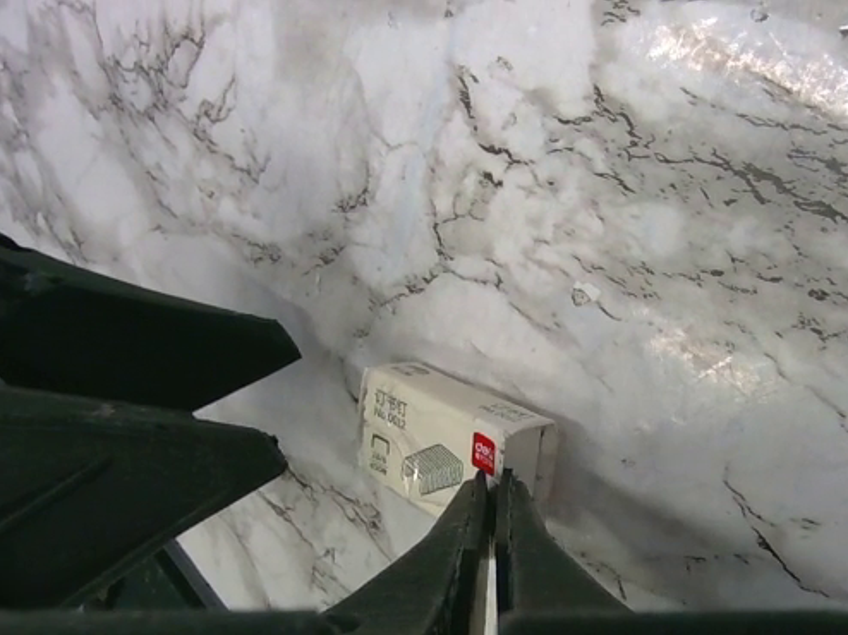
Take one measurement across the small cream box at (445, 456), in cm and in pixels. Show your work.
Actual size ≈ 3.3 cm
Opposite edges: (425, 511), (473, 386)
Size in the image = sqrt((473 - 425)^2 + (511 - 386)^2) = 134 px
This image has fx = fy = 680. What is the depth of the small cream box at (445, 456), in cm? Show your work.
Depth = focal length * actual size / size in the image = 680 * 3.3 / 134 = 16.7 cm
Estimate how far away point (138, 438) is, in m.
0.143
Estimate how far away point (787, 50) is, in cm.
11.4
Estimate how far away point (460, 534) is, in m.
0.110
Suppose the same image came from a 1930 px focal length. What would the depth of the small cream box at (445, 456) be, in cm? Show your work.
Depth = focal length * actual size / size in the image = 1930 * 3.3 / 134 = 47.5 cm
